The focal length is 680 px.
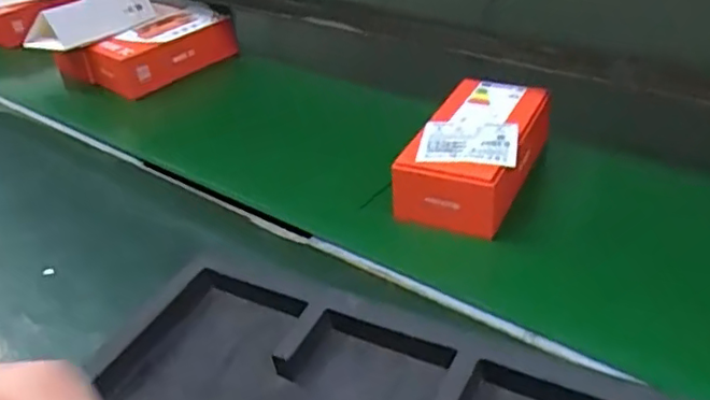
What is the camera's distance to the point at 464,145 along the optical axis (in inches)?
23.09

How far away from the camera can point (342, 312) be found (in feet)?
1.568

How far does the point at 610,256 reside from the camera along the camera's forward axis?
0.686 meters

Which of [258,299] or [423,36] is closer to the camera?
[258,299]

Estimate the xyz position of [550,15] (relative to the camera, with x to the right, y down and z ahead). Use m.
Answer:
(0.359, -0.339, 1.242)

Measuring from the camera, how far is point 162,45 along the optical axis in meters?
0.867

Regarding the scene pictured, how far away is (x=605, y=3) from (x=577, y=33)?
7.2cm

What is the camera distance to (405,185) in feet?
1.911

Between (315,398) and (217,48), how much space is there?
0.647m

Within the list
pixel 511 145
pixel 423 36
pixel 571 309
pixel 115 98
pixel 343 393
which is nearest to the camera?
pixel 343 393

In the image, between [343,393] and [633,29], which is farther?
[633,29]

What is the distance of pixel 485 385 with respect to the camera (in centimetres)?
42.0

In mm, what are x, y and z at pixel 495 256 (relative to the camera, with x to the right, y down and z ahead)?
(146, 59, 702)

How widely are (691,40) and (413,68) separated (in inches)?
23.25

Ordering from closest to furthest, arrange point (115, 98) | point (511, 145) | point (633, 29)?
point (511, 145), point (115, 98), point (633, 29)

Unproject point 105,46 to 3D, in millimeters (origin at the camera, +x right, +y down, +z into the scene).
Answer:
(-326, -201, 885)

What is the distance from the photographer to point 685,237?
0.674 meters

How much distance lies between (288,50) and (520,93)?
0.538 m

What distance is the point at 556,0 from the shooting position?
4.062 feet

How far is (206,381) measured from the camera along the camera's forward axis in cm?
46.8

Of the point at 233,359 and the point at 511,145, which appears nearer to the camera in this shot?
the point at 233,359

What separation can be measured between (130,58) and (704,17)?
42.57 inches

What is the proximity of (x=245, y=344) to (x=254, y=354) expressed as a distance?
13 mm
